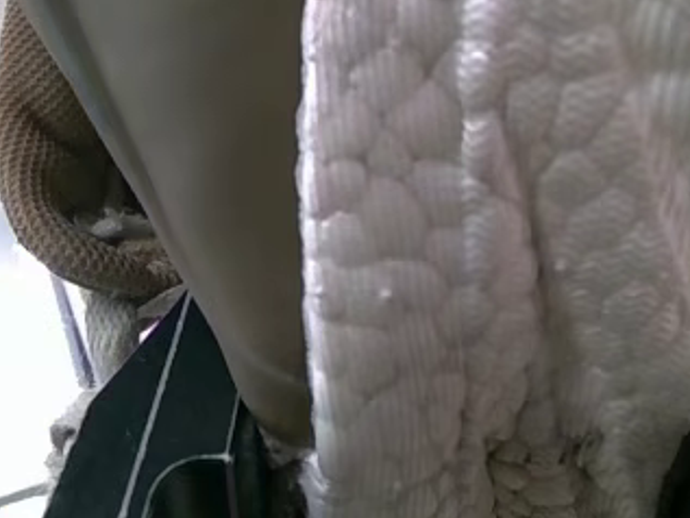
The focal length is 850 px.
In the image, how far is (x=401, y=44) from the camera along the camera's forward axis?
2.25 inches

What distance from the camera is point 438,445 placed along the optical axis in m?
0.06

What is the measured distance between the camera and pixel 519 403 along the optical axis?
0.216ft

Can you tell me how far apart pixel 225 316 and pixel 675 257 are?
34 mm

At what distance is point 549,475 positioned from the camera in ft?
0.23

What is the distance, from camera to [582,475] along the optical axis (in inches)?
2.81

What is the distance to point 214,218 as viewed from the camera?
65mm

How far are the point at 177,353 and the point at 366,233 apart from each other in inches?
0.99

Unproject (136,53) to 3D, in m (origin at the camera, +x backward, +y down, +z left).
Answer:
(-0.063, -0.015, 0.015)

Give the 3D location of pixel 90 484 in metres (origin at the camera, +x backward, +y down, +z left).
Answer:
(-0.064, 0.017, 0.019)

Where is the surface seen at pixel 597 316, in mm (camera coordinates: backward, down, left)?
(-59, 4, -18)

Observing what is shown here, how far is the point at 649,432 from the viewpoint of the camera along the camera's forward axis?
2.60 inches

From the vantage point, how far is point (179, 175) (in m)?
0.07

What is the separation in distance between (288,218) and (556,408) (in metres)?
0.03

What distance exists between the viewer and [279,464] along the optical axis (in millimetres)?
70

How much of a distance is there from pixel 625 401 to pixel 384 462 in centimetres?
1.9

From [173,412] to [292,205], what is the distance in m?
0.02
